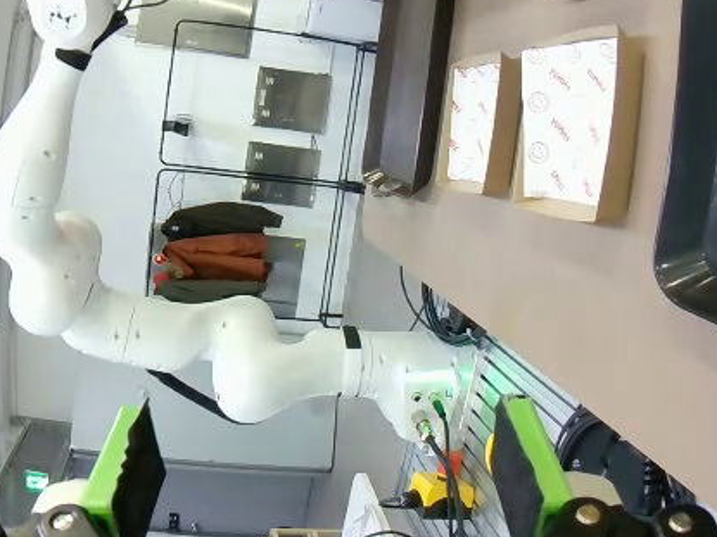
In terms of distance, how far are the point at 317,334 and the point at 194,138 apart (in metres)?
3.52

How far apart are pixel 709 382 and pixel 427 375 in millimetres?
664

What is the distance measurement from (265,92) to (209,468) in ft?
9.05

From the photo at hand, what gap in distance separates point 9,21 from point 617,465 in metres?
4.23

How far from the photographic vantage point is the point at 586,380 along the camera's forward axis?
18.26 inches

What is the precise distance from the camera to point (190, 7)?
407.0 cm

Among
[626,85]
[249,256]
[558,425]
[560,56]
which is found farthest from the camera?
[249,256]

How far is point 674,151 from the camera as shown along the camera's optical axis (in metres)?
0.35

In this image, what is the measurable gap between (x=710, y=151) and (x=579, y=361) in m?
0.20

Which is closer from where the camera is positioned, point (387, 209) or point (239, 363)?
point (239, 363)

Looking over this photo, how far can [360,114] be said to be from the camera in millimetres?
4420

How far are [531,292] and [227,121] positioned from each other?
3966 millimetres

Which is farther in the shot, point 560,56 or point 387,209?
point 387,209

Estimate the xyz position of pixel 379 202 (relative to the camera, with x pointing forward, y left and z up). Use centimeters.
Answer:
(105.9, -3.6, 11.1)

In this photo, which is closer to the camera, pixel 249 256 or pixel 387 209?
pixel 387 209

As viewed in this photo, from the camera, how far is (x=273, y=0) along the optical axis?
4.18 m

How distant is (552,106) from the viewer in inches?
20.20

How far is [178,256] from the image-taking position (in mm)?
3857

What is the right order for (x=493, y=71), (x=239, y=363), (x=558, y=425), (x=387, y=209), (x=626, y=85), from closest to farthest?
(x=626, y=85) < (x=493, y=71) < (x=558, y=425) < (x=239, y=363) < (x=387, y=209)

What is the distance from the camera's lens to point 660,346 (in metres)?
0.39

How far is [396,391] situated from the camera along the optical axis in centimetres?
99.1

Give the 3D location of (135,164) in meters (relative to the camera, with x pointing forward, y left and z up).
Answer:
(4.123, 1.547, 0.717)

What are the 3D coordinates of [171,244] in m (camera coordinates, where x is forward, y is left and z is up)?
(3.828, 1.175, 0.148)
